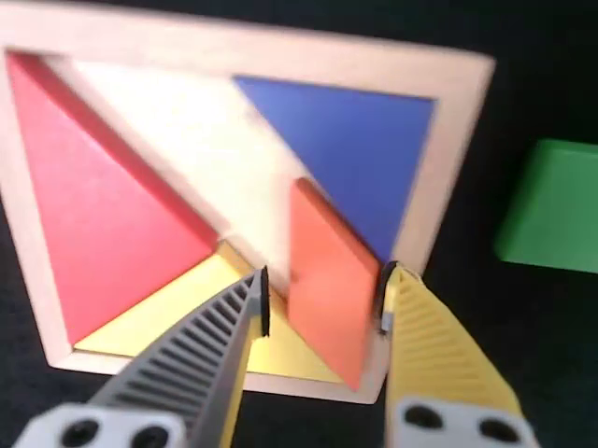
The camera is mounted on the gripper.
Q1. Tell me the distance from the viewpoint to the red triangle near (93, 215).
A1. Around 11.6 cm

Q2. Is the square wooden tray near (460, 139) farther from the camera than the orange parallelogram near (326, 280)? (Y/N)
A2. N

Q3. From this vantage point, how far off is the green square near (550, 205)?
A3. Around 10.8 cm

